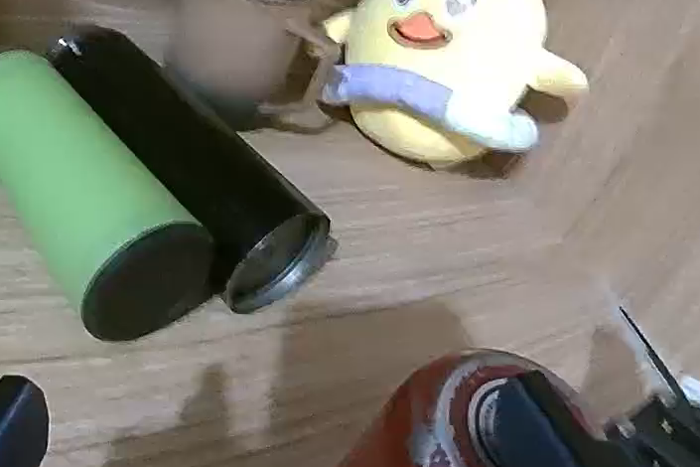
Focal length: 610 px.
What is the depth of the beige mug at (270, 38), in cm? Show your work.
Physical size ≈ 10.9 cm
Edge pixels: (176, 25), (338, 49)
Apparent size = √((338 − 176)² + (49 − 25)²) = 164 px
Depth = focal length × physical size / apparent size = 610 × 10.9 / 164 = 40.5 cm
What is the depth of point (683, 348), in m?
0.366
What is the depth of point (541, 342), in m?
0.355
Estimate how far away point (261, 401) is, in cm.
26.4
